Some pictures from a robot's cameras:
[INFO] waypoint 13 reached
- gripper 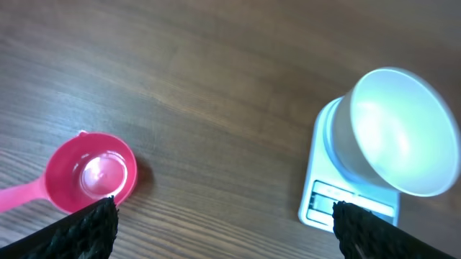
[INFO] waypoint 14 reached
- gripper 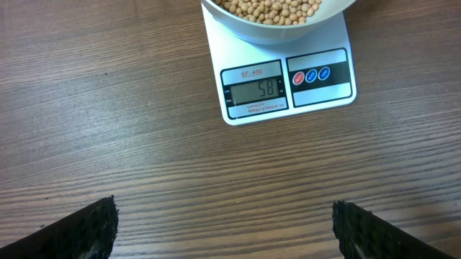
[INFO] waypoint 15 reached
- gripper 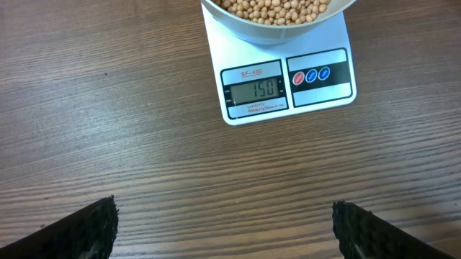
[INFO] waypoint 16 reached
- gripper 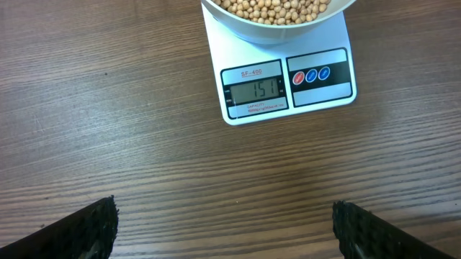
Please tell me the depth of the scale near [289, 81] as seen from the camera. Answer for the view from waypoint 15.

25.7 cm

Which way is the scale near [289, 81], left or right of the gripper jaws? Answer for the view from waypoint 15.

Right

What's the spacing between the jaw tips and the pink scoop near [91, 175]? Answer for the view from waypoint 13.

24.3 cm

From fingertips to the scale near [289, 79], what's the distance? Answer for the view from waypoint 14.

19.5 cm

